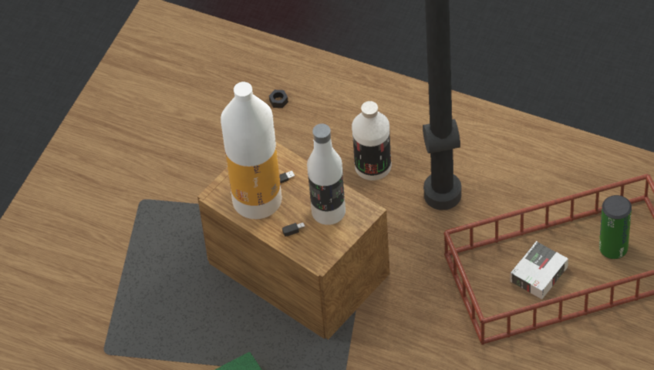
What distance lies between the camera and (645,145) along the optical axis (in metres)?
5.595

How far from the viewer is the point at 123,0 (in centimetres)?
595.4

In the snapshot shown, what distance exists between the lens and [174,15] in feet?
15.378

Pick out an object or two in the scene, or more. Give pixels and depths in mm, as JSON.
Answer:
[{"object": "bottle", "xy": [325, 179], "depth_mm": 4008}, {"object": "nut", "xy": [278, 95], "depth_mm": 4543}]

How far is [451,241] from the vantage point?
4.233m

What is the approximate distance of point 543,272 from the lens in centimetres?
423.9

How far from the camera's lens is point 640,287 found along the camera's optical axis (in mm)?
4243

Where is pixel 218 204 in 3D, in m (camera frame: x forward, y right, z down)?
(4.154, -0.192, 0.035)

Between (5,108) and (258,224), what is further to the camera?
(5,108)

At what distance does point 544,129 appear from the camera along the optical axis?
446.9cm

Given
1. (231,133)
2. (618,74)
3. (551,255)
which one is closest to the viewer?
(231,133)

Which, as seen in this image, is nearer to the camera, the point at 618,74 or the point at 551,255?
the point at 551,255

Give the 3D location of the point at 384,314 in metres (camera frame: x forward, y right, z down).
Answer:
(4.237, 0.104, 0.235)

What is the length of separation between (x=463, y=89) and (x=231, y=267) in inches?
62.58

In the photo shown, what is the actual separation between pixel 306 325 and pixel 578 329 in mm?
488

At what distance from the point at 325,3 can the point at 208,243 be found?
1756 millimetres

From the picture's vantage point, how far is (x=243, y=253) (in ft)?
13.753

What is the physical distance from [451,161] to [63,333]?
2.531 feet
